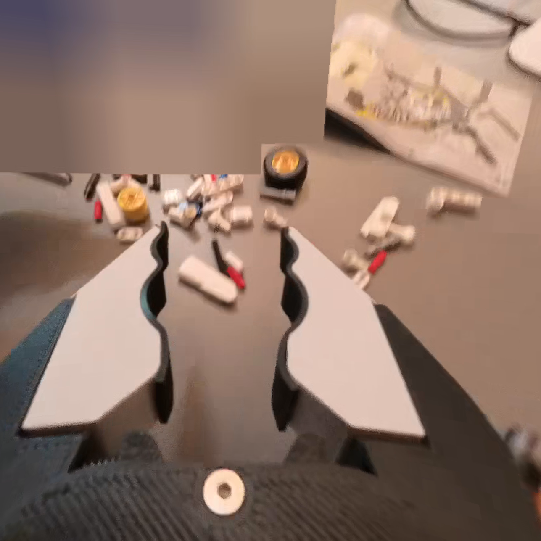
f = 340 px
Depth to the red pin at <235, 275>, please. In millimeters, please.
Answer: It's about 200 mm away.
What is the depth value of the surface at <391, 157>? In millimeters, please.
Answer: Close to 267 mm.
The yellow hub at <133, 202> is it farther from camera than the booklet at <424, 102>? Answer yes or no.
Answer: no
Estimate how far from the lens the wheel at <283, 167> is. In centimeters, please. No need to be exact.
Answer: Looks like 23 cm.
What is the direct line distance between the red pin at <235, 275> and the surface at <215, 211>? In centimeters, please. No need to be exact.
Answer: Estimated: 5 cm.
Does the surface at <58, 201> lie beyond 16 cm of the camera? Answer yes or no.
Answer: yes
